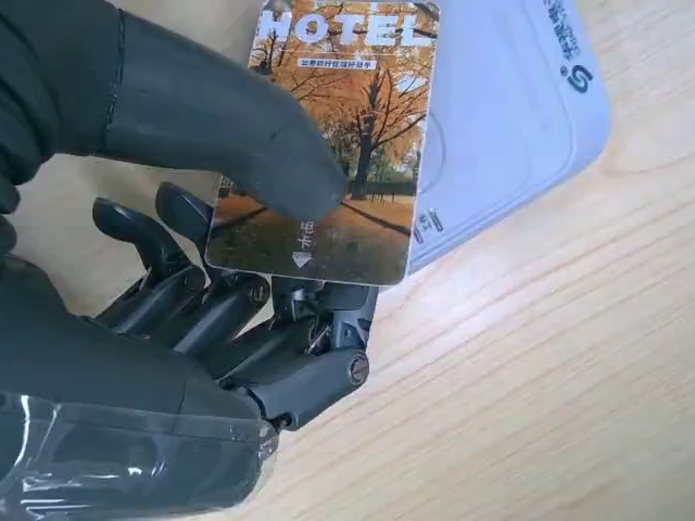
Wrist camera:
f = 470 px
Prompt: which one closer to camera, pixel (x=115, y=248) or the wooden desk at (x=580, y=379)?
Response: pixel (x=115, y=248)

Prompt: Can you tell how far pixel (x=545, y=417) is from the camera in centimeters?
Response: approximately 24.4 centimeters

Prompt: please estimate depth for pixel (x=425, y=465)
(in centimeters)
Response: approximately 23.9 centimeters

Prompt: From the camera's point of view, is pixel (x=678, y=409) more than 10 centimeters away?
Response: yes

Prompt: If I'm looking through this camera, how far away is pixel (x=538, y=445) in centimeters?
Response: approximately 24.9 centimeters

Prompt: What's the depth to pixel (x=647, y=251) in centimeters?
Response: approximately 22.3 centimeters

